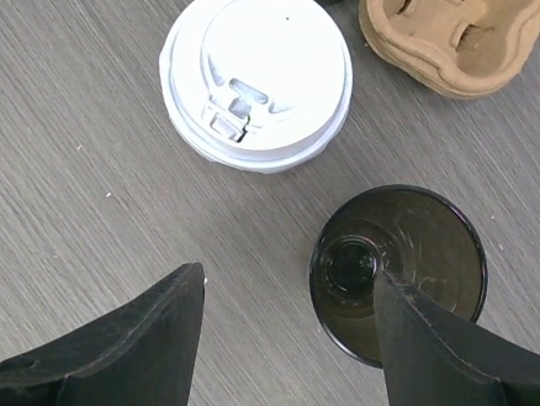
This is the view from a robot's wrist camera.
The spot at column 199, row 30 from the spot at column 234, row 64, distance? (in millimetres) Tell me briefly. Roughly 21 mm in a straight line.
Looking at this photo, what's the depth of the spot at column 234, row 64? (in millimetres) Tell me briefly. 223 mm, roughly.
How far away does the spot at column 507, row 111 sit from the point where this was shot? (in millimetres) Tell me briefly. About 337 mm from the camera.
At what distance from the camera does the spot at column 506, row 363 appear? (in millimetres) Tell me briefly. 74 mm or so.
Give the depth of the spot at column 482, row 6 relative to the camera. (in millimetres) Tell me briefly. Roughly 317 mm from the viewpoint.
